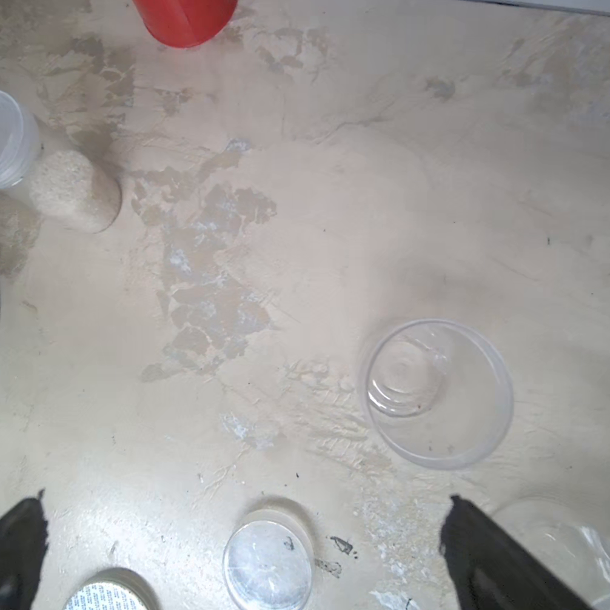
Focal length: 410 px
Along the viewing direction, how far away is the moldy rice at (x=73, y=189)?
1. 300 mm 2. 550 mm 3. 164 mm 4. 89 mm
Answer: 1
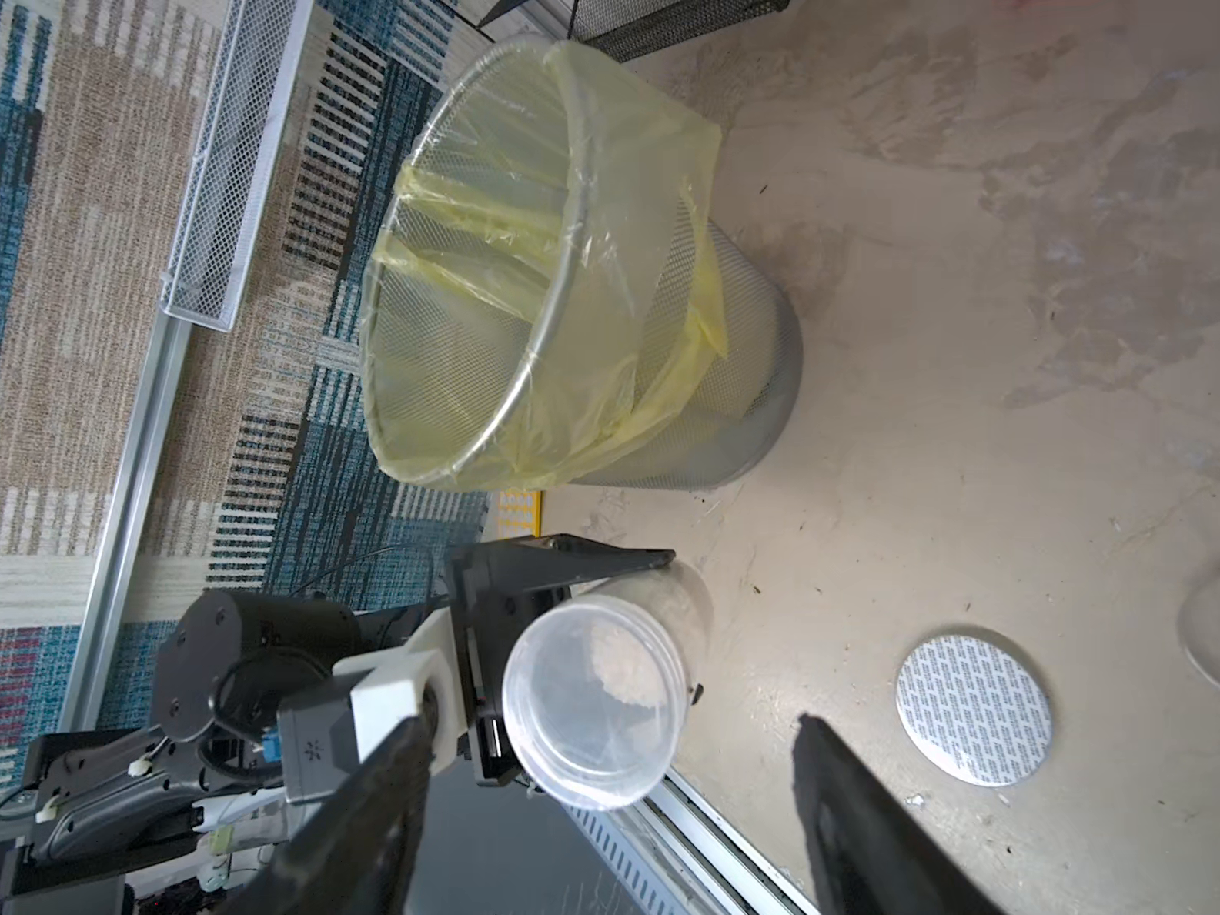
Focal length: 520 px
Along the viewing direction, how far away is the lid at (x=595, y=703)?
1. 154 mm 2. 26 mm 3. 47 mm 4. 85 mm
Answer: 1
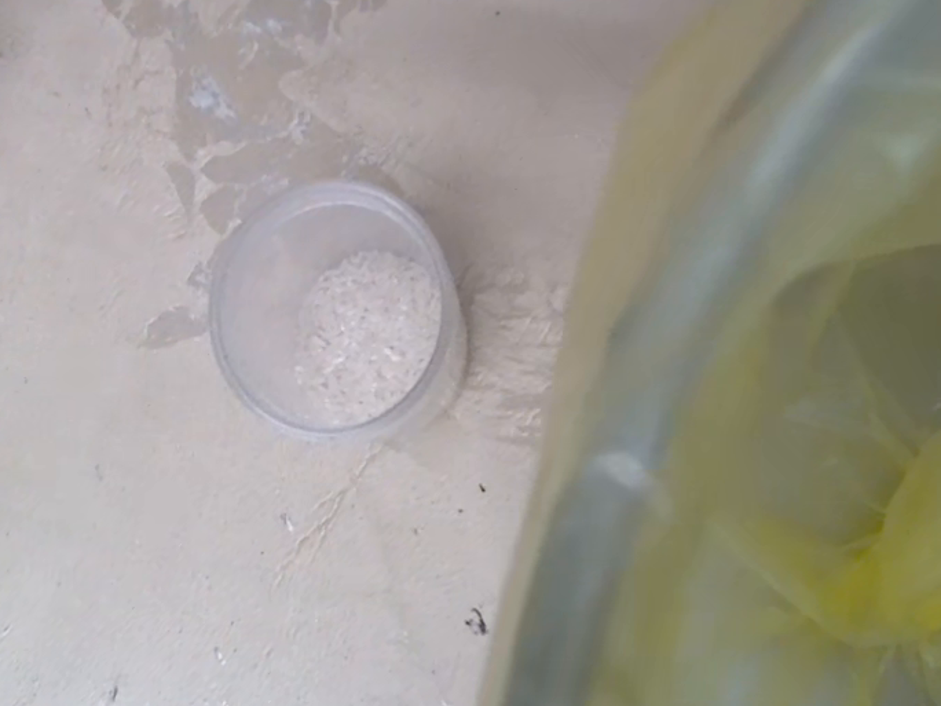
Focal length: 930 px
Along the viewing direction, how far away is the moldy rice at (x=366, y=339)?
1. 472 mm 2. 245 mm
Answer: 2
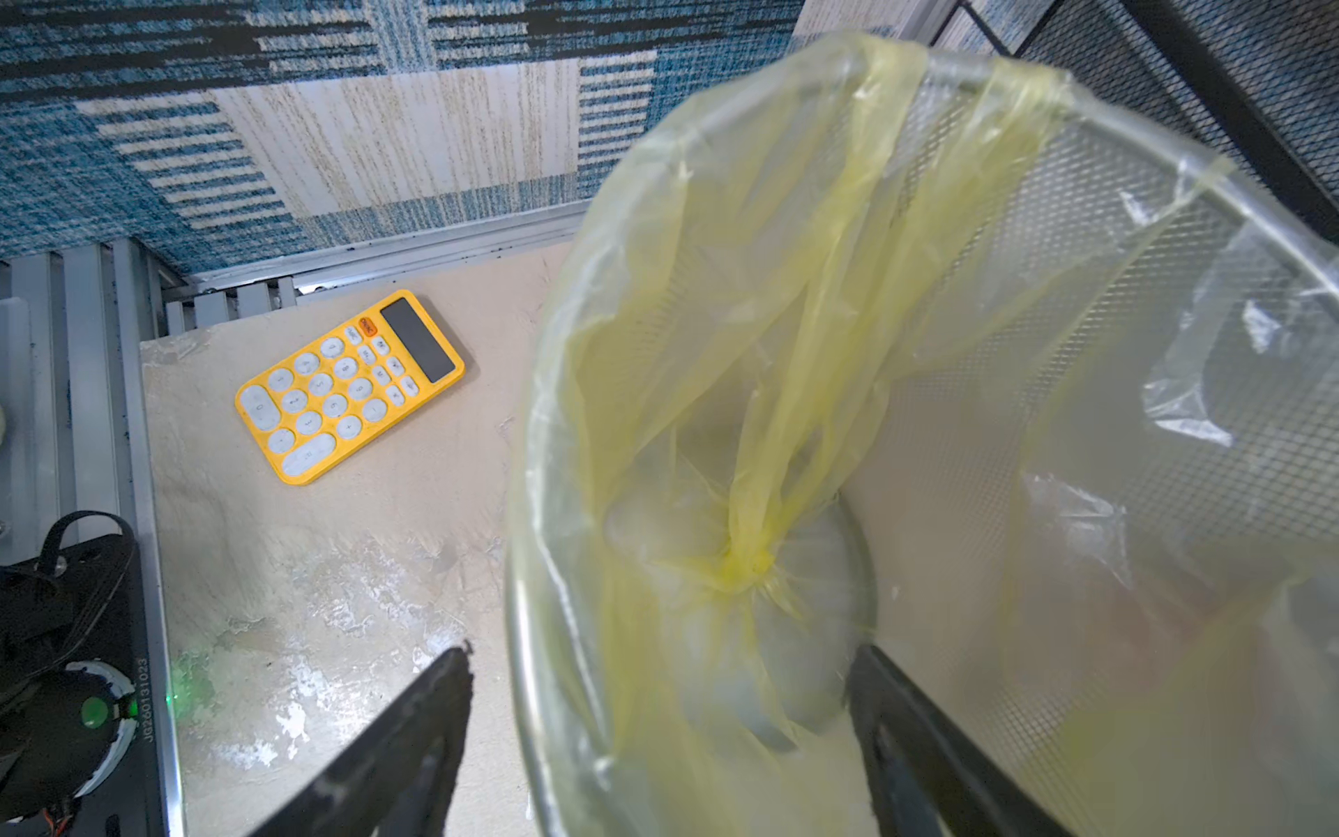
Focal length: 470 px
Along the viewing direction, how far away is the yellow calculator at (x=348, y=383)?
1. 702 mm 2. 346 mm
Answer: 2
